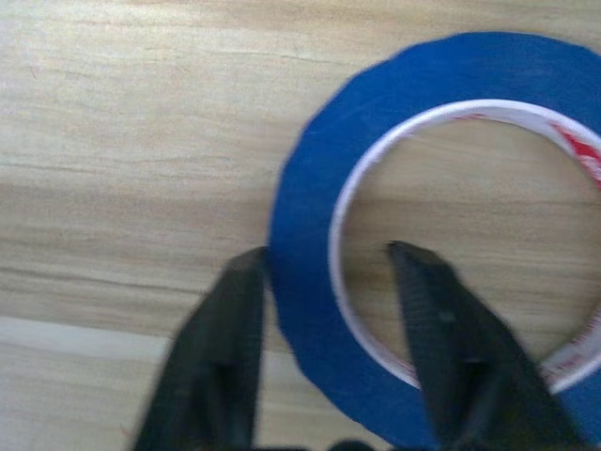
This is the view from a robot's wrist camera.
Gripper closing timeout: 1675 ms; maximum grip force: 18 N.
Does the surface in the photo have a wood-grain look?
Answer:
Yes, the surface has a wood-grain look.
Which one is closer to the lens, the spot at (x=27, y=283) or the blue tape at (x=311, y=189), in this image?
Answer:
The blue tape at (x=311, y=189)
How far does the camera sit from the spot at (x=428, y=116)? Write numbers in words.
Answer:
Four inches
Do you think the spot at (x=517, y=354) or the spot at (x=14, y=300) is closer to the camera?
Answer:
The spot at (x=517, y=354)
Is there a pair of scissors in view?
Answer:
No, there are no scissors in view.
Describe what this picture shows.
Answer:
A roll of blue tape lies on a pale wood-grain surface, with two dark, blurry gripper fingers reaching in from the bottom edge.
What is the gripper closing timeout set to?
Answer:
The gripper closing timeout is set to 1675 ms.
